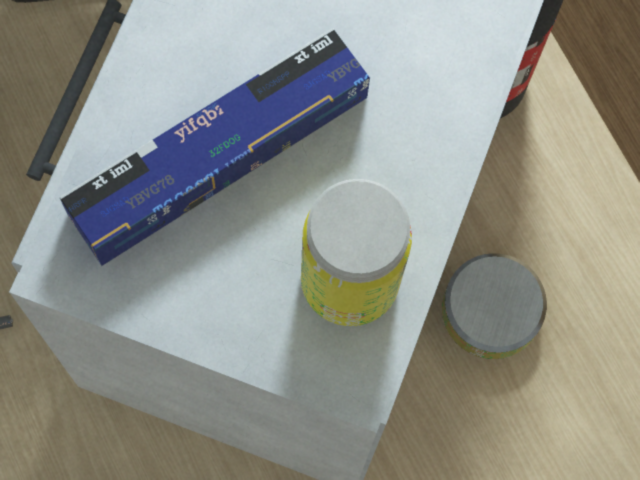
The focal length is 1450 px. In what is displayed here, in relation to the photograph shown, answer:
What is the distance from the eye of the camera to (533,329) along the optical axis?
119.5cm

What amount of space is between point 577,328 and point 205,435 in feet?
1.07

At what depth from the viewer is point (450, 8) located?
0.97 metres

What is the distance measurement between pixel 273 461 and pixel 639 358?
32.1cm

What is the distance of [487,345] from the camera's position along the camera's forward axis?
46.87 inches

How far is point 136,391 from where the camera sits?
1.11 m

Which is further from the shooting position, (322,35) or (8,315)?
(8,315)

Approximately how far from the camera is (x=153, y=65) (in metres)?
0.95

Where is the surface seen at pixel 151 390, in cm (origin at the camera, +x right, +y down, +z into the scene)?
(-12.5, 11.1, 107.3)

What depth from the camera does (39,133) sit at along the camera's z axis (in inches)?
50.05

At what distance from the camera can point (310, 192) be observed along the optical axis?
931 mm

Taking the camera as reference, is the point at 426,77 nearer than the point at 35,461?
Yes

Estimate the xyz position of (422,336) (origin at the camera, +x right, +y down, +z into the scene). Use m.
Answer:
(0.087, 0.082, 1.227)

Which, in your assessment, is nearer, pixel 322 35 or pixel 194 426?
pixel 322 35

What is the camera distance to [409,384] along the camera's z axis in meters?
1.22

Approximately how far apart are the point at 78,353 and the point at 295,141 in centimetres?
23.7

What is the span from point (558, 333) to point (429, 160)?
34.6 cm
